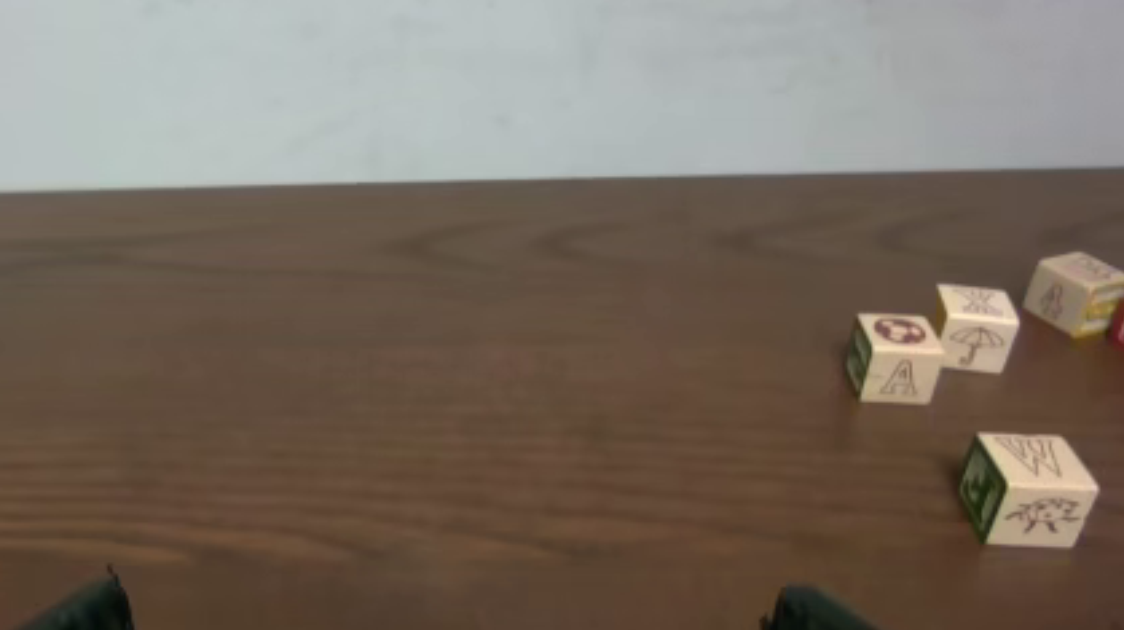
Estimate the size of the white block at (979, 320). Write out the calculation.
True size: about 3.9 cm
Edges: (979, 288), (979, 371)
Size in the image = 371 - 288 = 83 px
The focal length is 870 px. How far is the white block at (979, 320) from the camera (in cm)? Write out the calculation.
Distance from the camera = focal length * true size / size in the image = 870 * 3.9 / 83 = 40.9 cm
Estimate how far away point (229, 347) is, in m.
0.444
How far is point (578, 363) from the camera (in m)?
0.423
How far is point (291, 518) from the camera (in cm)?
34.1
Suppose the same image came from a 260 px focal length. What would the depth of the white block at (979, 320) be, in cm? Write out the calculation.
Distance from the camera = focal length * true size / size in the image = 260 * 3.9 / 83 = 12.2 cm
